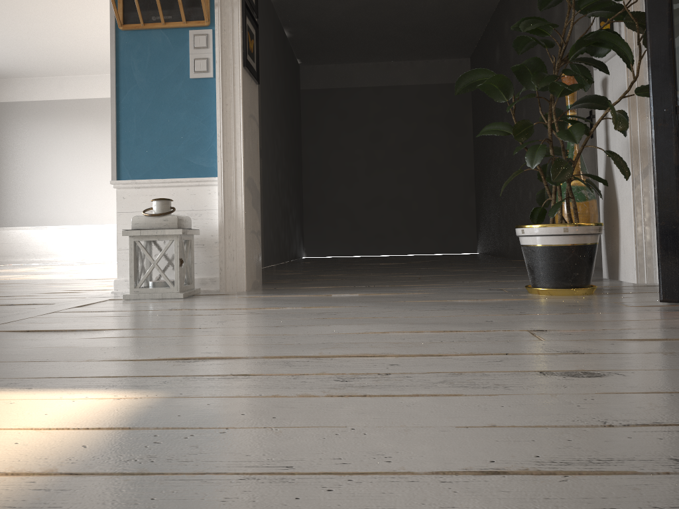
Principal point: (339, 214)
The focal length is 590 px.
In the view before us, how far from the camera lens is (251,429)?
79 centimetres

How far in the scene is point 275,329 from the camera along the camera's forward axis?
1.67 m

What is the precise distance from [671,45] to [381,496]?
1968 mm

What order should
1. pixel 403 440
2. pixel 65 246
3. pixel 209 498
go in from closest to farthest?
pixel 209 498
pixel 403 440
pixel 65 246

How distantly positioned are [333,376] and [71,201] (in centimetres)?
928

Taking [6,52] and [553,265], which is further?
[6,52]

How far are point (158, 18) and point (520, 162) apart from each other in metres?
4.15

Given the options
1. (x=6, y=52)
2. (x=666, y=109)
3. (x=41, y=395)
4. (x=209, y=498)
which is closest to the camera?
(x=209, y=498)

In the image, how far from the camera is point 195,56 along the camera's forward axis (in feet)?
10.2

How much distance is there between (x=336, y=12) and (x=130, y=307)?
5548 mm

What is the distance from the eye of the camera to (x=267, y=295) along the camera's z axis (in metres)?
2.71

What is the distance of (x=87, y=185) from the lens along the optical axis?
9320 millimetres

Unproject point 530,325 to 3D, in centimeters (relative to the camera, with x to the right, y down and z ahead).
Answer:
(53, 31, 162)

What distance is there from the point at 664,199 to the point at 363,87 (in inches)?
292

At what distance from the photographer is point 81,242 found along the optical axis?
9.28 m

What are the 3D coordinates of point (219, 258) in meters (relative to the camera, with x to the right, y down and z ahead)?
(-0.62, 0.22, 3.00)

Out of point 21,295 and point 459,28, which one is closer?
point 21,295

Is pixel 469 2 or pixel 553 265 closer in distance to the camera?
pixel 553 265

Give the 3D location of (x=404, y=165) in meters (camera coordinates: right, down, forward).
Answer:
(0.99, -0.75, 9.02)

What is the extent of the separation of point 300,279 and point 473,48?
591 centimetres

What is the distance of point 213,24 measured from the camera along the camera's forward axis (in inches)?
122

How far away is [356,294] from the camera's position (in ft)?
8.78

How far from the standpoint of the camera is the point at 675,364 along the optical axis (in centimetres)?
111
